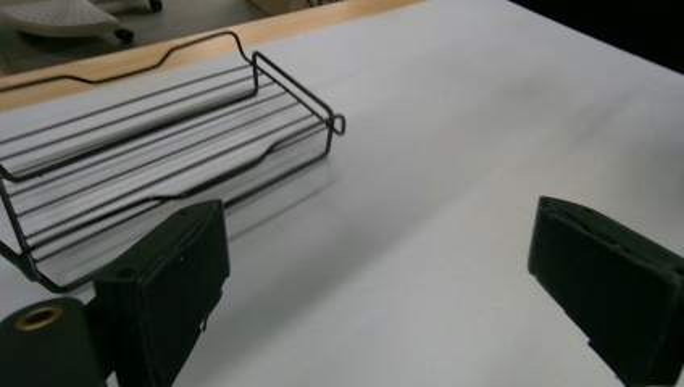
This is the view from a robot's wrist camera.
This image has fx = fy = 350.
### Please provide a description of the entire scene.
A black wire rack rests on a white surface with a light wooden edge, towards the left of the view. Two dark gripper fingers extend into the lower left and lower right of the frame. Beyond the edge, part of a pale object with casters is visible on a grey floor.

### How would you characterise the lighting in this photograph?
The lighting is soft and rather dim, with faint, diffuse shadows on the pale surface.

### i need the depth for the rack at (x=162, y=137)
about 282 millimetres

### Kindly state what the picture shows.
The picture shows a black metal wire rack on a white-topped table, viewed between the dark fingers of a gripper.

